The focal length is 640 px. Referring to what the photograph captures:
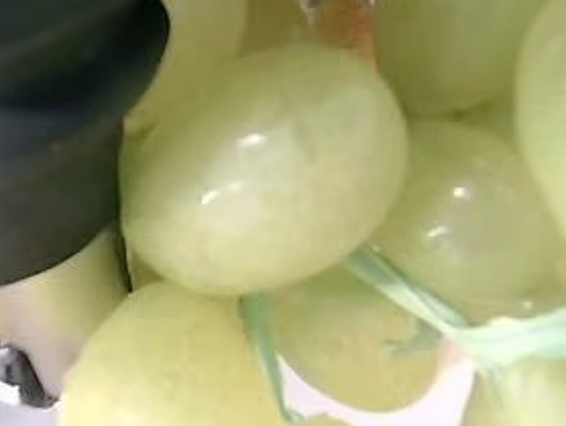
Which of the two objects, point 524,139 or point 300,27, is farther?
point 300,27

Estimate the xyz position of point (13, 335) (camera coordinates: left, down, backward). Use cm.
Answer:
(3.6, 1.6, -8.3)

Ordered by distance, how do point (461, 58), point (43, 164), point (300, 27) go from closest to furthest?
point (43, 164) → point (461, 58) → point (300, 27)

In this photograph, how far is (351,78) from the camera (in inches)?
2.95

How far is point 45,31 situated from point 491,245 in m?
0.061

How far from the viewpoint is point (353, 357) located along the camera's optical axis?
0.326 ft

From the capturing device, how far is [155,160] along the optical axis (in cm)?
7.7

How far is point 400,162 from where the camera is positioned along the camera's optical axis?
79 mm

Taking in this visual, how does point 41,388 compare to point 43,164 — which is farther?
point 41,388

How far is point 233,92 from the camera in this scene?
7.5 cm

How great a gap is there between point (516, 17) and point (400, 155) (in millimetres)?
23

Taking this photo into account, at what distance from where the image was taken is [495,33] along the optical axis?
83 mm

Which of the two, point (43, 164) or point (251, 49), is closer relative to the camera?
point (43, 164)

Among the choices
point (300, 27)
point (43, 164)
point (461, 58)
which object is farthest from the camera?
point (300, 27)

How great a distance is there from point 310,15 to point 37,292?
75mm

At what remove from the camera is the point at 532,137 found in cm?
7.8

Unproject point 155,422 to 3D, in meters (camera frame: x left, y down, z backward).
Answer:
(0.015, 0.024, -0.073)

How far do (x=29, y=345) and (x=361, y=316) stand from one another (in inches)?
1.88

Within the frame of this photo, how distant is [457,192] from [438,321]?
1.8cm

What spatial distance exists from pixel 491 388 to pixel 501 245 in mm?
19

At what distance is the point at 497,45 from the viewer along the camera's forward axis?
8.4 cm

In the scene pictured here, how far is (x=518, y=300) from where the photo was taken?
0.292 feet

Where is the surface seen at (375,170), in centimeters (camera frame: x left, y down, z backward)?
(-1.1, -0.5, -7.6)
